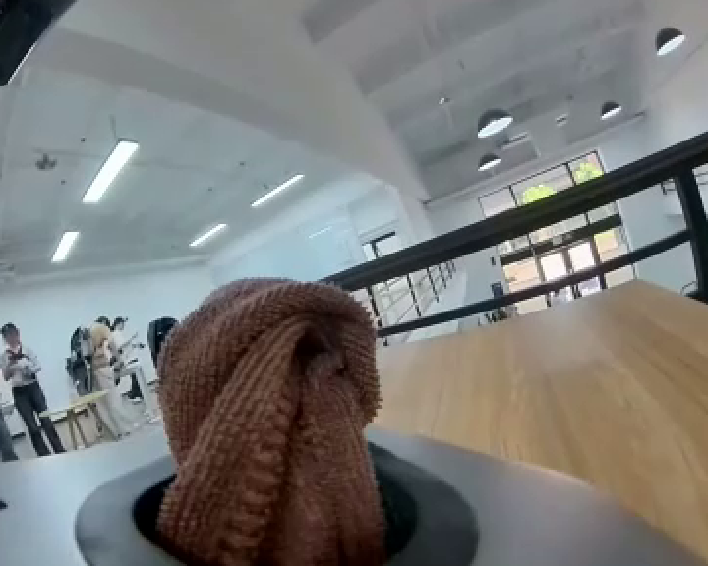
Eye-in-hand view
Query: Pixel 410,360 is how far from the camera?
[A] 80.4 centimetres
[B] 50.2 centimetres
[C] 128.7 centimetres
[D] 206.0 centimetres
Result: A
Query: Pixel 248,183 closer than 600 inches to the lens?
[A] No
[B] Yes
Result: B
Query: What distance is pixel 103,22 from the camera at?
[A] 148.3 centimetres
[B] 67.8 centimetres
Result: B
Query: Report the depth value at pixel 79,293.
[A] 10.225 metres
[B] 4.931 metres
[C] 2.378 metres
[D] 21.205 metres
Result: B
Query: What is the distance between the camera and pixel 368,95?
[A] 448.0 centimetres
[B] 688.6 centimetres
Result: A
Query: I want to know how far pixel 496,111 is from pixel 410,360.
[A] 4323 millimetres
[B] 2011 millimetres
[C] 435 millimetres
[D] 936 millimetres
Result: A
